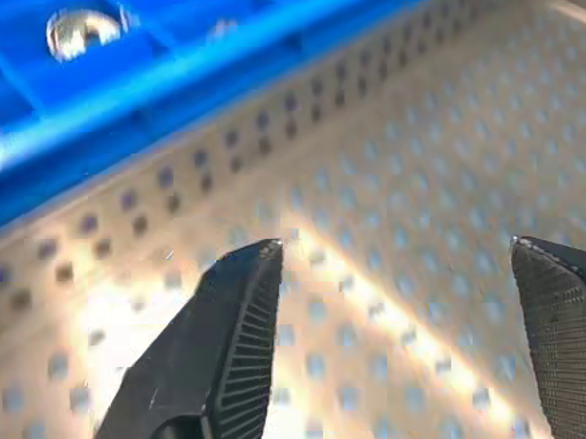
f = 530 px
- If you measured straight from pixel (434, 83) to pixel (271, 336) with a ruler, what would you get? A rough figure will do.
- The real-world distance between pixel (434, 83) and pixel (271, 336) is approximately 0.23 m.
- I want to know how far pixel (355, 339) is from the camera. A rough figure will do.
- Relative to the camera, pixel (355, 339) sits at a depth of 0.19 m.
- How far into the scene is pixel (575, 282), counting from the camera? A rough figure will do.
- Pixel (575, 282) is at a depth of 0.08 m.
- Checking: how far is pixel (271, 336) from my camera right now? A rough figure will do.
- The z-distance from the camera to pixel (271, 336) is 0.09 m.
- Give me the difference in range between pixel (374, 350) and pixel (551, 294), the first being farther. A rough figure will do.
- How much farther pixel (374, 350) is than pixel (551, 294) from the camera: 0.11 m.
